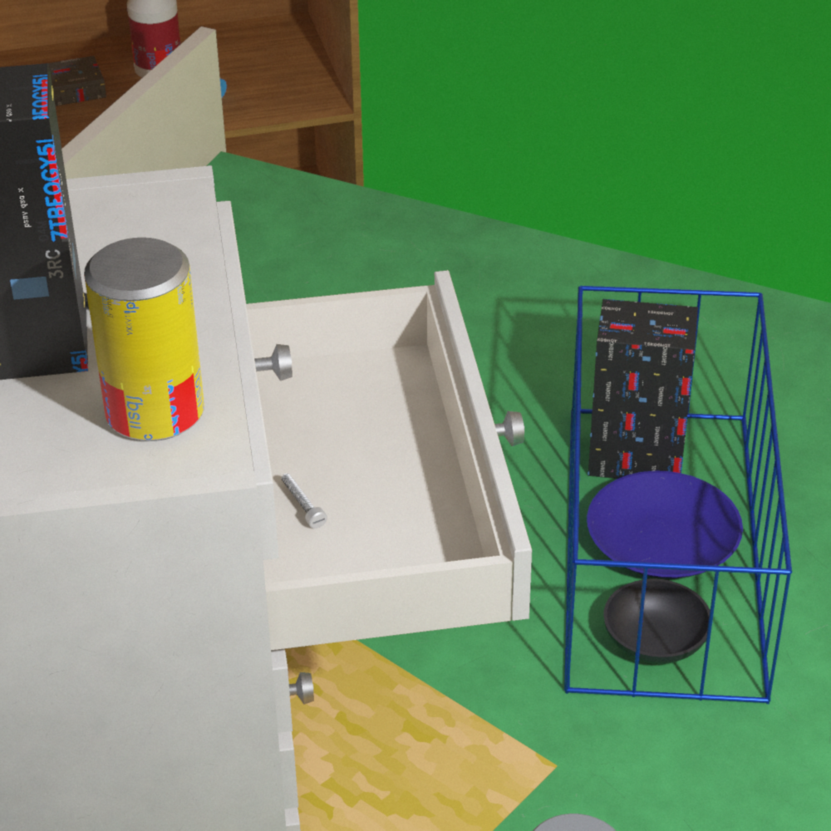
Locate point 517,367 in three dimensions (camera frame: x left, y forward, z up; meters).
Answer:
(-0.110, 2.028, 0.052)

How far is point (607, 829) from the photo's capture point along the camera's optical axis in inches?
54.39

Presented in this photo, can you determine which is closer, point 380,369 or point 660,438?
point 380,369

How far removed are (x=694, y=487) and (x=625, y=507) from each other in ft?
0.23

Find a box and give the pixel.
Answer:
[641, 387]

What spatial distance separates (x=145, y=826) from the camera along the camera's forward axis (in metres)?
1.39

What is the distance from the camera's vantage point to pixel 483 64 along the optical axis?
3.74 meters

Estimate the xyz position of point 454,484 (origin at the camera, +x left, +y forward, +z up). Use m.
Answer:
(-0.030, 1.458, -0.054)

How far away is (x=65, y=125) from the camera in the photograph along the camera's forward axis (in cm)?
253.9

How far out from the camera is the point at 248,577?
1.25 m

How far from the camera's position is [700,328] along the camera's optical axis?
2079mm

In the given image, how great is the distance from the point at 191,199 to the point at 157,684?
387mm

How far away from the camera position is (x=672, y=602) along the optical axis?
1.74 metres

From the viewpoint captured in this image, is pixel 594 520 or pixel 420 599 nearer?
pixel 420 599

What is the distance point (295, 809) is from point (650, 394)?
0.57 m

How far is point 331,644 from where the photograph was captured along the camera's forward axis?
171.8cm

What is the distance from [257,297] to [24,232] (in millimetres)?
923

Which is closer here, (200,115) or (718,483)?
(718,483)
